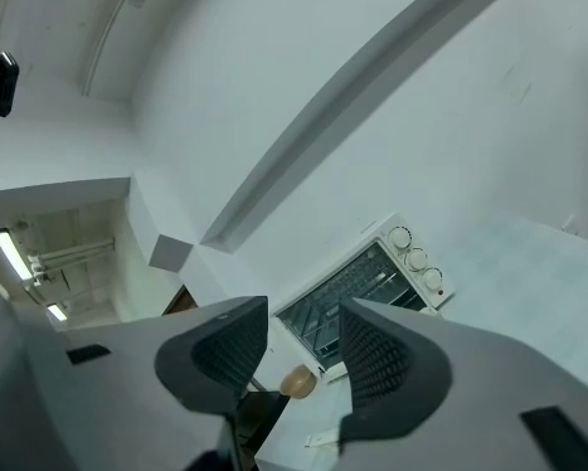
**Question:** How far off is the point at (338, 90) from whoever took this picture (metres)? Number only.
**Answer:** 0.587

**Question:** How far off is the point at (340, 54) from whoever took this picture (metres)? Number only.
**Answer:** 0.471

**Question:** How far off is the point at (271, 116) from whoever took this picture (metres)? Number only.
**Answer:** 0.677

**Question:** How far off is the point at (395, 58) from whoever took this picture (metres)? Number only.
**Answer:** 0.491

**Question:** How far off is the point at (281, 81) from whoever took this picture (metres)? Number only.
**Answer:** 0.610

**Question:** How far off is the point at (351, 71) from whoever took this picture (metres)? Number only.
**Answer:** 0.522

